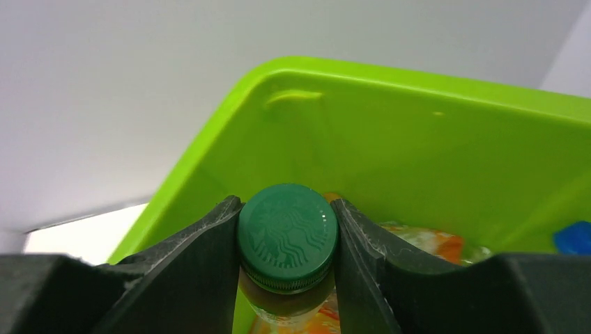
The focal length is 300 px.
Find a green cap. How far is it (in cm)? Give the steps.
Pixel: (288, 225)
Edge pixels: (287, 184), (287, 293)
Apparent size = 293 - 184 = 109 px
Physical size: about 4.0 cm
Distance = focal length * physical size / apparent size = 300 * 4.0 / 109 = 11.0 cm
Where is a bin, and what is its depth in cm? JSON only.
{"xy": [454, 154], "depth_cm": 22.2}
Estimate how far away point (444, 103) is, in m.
0.191
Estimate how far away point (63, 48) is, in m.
0.365
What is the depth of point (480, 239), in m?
0.287
